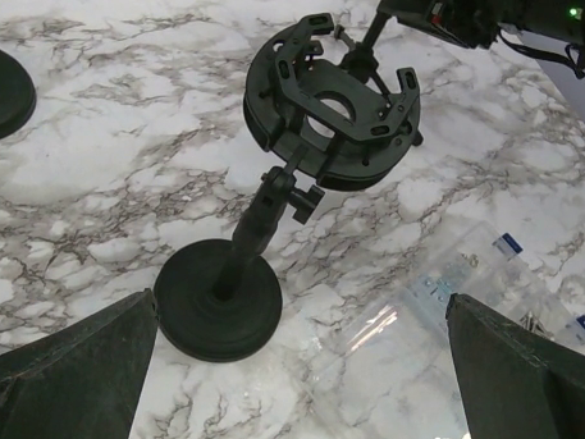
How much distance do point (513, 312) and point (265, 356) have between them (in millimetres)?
283

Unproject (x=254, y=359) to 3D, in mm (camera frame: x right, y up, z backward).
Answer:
(-32, -118, -421)

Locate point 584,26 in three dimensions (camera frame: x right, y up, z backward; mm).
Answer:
(201, 133, -337)

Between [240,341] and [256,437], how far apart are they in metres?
0.076

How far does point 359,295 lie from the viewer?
1.588 ft

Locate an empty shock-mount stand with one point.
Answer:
(332, 104)

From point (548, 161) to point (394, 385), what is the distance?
1.412 ft

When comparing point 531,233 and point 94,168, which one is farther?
point 531,233

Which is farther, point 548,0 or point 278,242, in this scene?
point 278,242

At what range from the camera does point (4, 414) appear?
81 millimetres

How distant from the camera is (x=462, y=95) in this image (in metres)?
0.703

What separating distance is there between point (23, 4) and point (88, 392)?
0.554m

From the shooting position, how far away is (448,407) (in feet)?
1.480

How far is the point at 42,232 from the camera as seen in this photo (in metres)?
0.424

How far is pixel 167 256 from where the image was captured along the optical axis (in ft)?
1.459

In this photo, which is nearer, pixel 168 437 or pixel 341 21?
pixel 168 437

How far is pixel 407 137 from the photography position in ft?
0.978

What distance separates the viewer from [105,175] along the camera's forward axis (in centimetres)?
46.7
